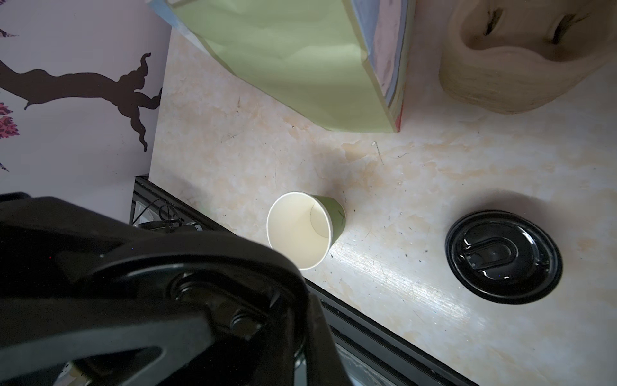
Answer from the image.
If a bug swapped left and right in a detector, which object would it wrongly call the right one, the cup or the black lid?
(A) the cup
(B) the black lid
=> A
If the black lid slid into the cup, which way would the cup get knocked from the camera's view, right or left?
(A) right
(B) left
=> B
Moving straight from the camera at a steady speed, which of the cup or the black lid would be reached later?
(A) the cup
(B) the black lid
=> A
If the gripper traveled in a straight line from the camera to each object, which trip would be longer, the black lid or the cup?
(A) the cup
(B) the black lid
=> A
